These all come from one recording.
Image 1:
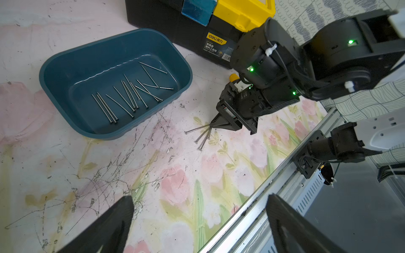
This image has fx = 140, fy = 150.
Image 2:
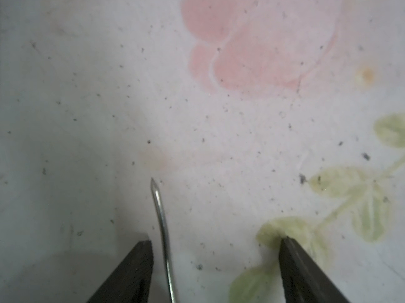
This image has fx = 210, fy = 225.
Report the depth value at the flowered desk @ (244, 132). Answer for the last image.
0.091 metres.
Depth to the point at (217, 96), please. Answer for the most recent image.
0.090 metres.
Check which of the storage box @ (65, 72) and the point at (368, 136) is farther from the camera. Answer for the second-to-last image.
The point at (368, 136).
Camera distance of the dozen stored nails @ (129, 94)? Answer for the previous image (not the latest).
0.322 metres.
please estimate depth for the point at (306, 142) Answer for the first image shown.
0.483 metres.
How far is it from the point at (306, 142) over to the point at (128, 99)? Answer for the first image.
0.557 metres.
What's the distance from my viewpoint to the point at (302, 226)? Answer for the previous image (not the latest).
0.067 metres.
